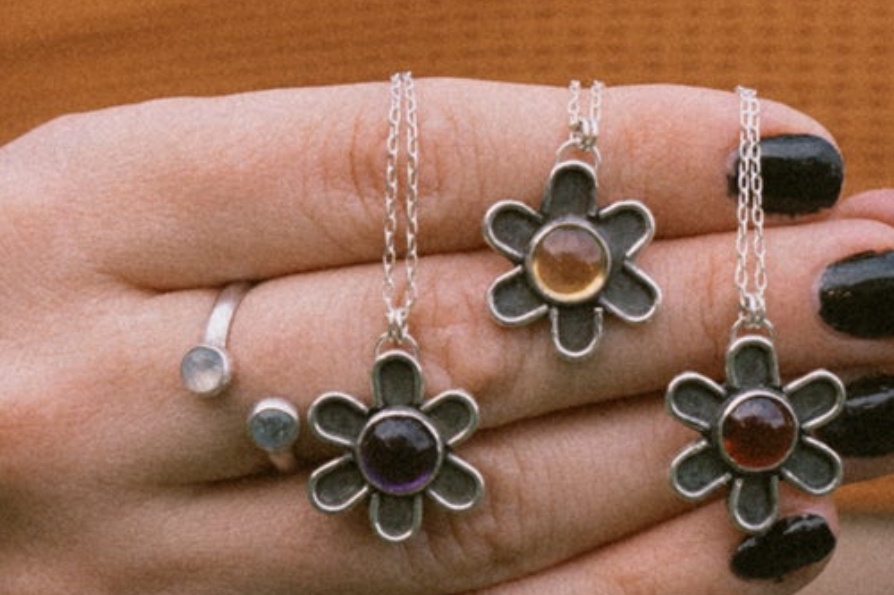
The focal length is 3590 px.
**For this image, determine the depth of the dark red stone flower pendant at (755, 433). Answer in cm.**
Estimated at 42.3 cm.

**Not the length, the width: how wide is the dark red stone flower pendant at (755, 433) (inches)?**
0.8 in wide.

